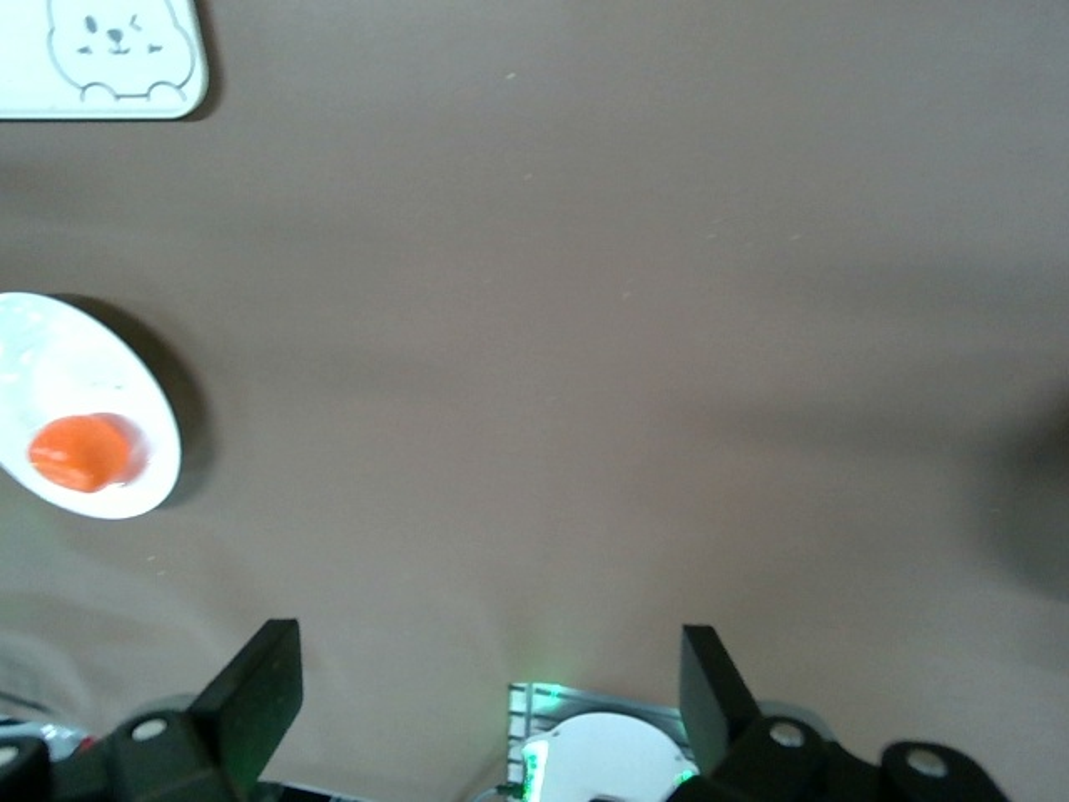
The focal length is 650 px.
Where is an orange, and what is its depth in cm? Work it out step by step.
Position in the image: (81, 451)
Endpoints: (80, 416), (80, 492)
Size in pixels = 492 - 416 = 76 px
Physical size ≈ 6.8 cm
Distance = focal length * physical size / size in pixels = 650 * 6.8 / 76 = 58.2 cm
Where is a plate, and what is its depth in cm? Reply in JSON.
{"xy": [142, 485], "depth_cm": 60.7}
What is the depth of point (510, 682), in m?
0.662
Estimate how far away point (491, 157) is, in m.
0.446
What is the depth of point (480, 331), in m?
0.503
